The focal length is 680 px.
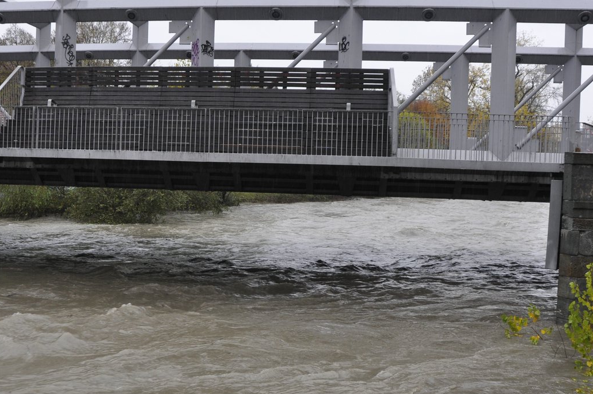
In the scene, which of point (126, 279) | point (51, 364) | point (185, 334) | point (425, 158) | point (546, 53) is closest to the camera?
point (51, 364)

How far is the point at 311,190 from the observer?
44.8 ft

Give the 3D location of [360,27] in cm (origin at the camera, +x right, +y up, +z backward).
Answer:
(133, 356, -1457)

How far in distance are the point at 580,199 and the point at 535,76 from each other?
40.3 m

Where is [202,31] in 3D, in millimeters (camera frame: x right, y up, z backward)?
(-2039, 3601, -14801)

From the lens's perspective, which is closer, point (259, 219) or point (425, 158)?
point (425, 158)

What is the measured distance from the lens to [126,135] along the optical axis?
12189 mm

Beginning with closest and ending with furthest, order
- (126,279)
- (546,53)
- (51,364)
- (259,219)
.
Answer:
(51,364), (126,279), (546,53), (259,219)

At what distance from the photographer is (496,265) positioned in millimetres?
18290

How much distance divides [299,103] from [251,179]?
172 centimetres

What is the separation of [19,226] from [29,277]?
12.0 m

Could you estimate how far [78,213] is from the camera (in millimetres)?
26989

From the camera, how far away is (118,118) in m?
12.2

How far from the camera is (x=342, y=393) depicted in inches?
270

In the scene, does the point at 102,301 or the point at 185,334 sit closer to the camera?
the point at 185,334

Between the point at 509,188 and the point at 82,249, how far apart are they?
38.6ft

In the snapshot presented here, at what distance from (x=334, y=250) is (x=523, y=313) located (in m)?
9.32

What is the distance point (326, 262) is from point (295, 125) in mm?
6585

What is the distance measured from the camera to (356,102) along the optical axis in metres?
13.1

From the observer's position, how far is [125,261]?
1665 centimetres

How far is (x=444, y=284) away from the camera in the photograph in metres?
14.8

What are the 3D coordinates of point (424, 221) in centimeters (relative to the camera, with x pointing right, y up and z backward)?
(591, -115, -3256)

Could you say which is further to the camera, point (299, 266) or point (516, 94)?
point (516, 94)
